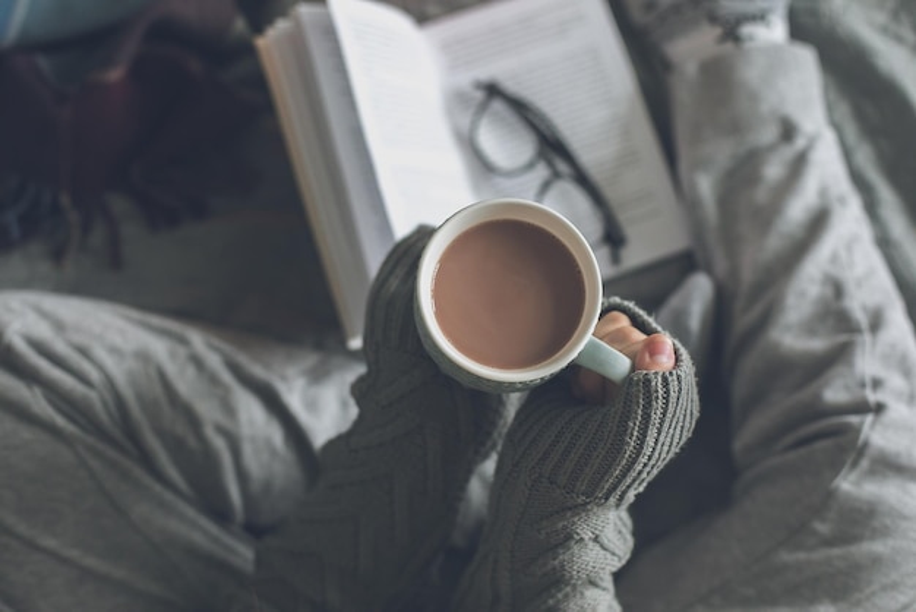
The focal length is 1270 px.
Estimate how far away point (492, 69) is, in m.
0.801
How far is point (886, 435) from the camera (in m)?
0.656
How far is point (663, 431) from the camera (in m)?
0.592
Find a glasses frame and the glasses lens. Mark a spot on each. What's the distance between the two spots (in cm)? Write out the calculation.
Glasses frame: at (545, 154), depth ≈ 79.4 cm
Glasses lens: at (504, 138), depth ≈ 79.5 cm
Difference across the image ≈ 2.8 cm
Depth difference = 79.5 − 79.4 = 0.1 cm
Straight-line distance = √(difference across the image² + depth difference²) = √(2.8² + 0.1²) = 2.8 cm
